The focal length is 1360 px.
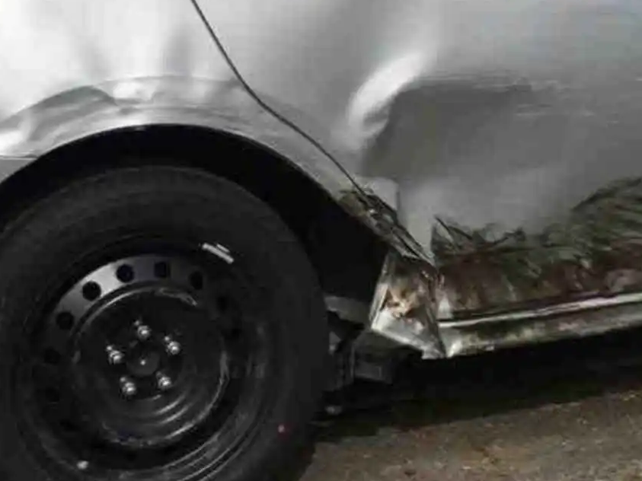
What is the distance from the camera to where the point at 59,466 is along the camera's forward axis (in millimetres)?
2556

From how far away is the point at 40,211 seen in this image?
95.1 inches

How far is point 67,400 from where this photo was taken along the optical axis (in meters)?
2.54

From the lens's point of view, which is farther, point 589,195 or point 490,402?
point 490,402

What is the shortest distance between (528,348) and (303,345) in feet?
3.92

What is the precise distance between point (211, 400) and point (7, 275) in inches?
20.0

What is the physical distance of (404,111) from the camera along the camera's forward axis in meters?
2.62

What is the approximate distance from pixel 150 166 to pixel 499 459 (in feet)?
3.65

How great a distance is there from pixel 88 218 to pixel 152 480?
0.56 meters

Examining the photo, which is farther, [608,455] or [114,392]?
[608,455]

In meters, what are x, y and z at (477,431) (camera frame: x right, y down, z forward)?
(0.36, 0.44, 3.23)

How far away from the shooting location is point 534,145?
276cm

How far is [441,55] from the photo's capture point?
262cm

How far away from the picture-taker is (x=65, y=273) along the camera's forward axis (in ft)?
8.06

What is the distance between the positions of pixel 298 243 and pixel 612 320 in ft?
2.47

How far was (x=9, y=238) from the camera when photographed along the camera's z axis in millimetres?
2397

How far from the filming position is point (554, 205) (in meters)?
2.83

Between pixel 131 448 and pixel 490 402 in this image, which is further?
pixel 490 402

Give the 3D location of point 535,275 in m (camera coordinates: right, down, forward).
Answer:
(0.44, 0.07, 2.88)

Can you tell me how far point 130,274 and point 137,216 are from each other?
13 cm

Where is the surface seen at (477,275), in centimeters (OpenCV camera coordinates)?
(32, 7, 282)
